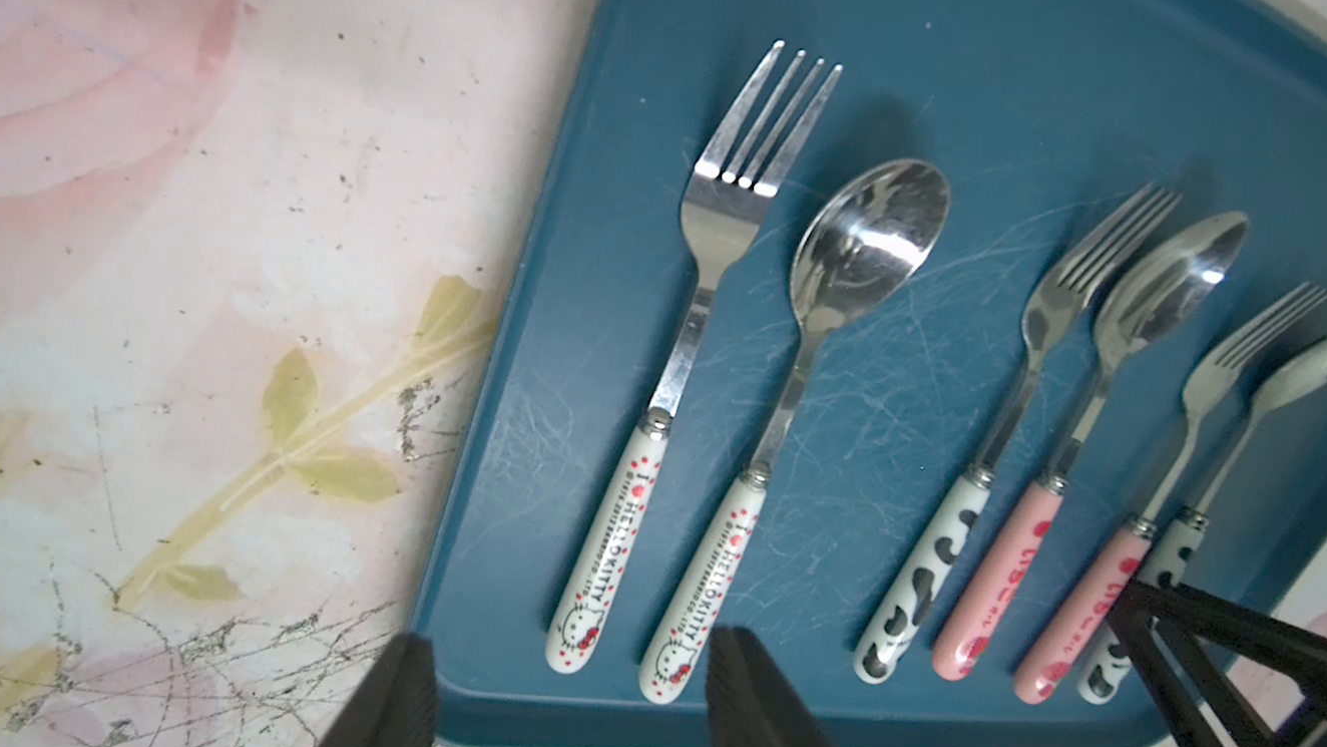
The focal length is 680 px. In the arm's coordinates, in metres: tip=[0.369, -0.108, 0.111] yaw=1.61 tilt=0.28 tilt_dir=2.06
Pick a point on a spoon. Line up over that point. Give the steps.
Spoon: at (1175, 275)
Spot straight below the gripper: (488, 381)
Offset right in the image ≈ 0.212 m
Offset up in the image ≈ 0.012 m
Image right, in the arm's axes = (cos(yaw), sin(yaw)) = (cos(1.61), sin(1.61)) = (-0.039, 0.999)
Image up, in the arm's axes = (-sin(yaw), cos(yaw)) = (-0.999, -0.039)
Move = offset right × image right + offset up × image up = 0.212 × (-0.039, 0.999) + 0.012 × (-0.999, -0.039) = (-0.020, 0.211) m
Goal = tip + move = (0.369, -0.108) + (-0.020, 0.211) = (0.349, 0.103) m
Distance to move = √((-0.020)² + 0.211²) = 0.212 m
Lined up before moving (within 0.02 m)? 0.212 ≥ 0.02, so no
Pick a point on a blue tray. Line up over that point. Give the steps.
Blue tray: at (1054, 58)
Spot straight below the gripper: (488, 381)
Offset right in the image ≈ 0.158 m
Offset up in the image ≈ 0.072 m
Image right, in the arm's axes = (cos(yaw), sin(yaw)) = (cos(1.61), sin(1.61)) = (-0.039, 0.999)
Image up, in the arm's axes = (-sin(yaw), cos(yaw)) = (-0.999, -0.039)
Move = offset right × image right + offset up × image up = 0.158 × (-0.039, 0.999) + 0.072 × (-0.999, -0.039) = (-0.078, 0.155) m
Goal = tip + move = (0.369, -0.108) + (-0.078, 0.155) = (0.291, 0.047) m
Distance to move = √((-0.078)² + 0.155²) = 0.174 m
Lined up before moving (within 0.02 m)? 0.174 ≥ 0.02, so no
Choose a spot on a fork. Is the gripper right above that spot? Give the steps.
Fork: at (1047, 664)
Spot straight below the gripper: (488, 381)
Offset right in the image ≈ 0.224 m
Offset up in the image ≈ -0.152 m
Image right, in the arm's axes = (cos(yaw), sin(yaw)) = (cos(1.61), sin(1.61)) = (-0.039, 0.999)
Image up, in the arm's axes = (-sin(yaw), cos(yaw)) = (-0.999, -0.039)
Move = offset right × image right + offset up × image up = 0.224 × (-0.039, 0.999) + (-0.152) × (-0.999, -0.039) = (0.143, 0.230) m
Goal = tip + move = (0.369, -0.108) + (0.143, 0.230) = (0.512, 0.122) m
Distance to move = √(0.143² + 0.230²) = 0.271 m
Lined up (within 0.02 m)? 0.271 ≥ 0.02, so no
